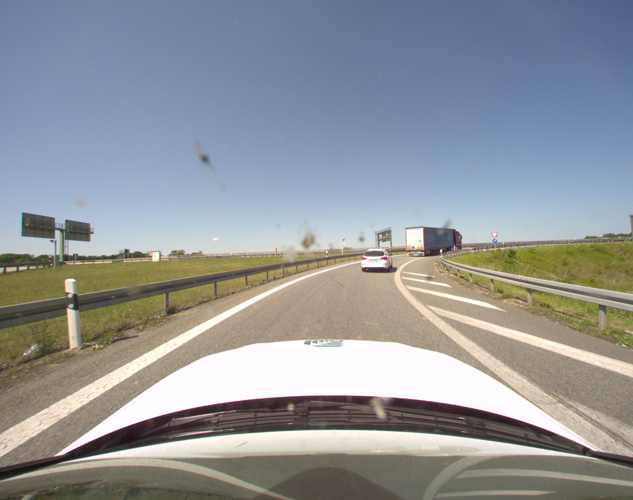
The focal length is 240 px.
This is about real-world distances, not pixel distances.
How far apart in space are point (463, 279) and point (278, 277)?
921 centimetres

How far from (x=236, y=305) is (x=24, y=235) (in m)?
63.3

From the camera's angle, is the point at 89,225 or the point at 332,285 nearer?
the point at 332,285

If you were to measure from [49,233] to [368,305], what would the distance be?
69.1m

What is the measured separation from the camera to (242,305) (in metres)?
6.55

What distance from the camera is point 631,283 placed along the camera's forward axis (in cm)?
3373

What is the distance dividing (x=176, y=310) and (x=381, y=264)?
10999 millimetres

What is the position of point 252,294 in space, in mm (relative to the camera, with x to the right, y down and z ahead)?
(-2093, 1459, 8095)

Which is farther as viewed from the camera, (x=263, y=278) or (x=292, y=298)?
(x=263, y=278)

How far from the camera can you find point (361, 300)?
712 cm

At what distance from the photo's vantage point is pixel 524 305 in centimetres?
655

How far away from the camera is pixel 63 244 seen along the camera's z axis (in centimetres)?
5092

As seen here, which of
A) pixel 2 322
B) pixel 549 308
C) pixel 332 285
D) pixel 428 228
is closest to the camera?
pixel 2 322

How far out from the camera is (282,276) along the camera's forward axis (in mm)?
13164

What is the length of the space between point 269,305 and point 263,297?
1.23 m

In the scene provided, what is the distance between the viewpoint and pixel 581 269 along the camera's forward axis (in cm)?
3547

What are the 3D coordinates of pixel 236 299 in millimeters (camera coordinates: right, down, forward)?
(-2367, 1442, 7264)

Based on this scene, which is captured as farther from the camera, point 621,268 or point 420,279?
point 621,268

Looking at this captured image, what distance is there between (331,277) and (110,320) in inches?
356

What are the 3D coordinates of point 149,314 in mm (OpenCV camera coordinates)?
(-3981, 1523, 5897)

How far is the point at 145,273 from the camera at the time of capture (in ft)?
50.0

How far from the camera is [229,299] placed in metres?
7.25

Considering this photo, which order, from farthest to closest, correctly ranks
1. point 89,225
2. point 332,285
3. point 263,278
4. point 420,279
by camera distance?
point 89,225 > point 263,278 > point 420,279 > point 332,285
